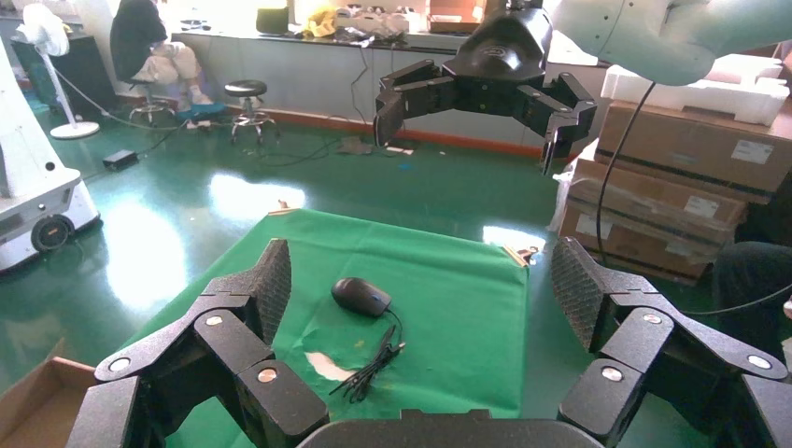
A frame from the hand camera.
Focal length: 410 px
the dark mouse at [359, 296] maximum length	9.9 centimetres
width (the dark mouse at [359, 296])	5.6 centimetres
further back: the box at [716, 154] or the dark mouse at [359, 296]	the box
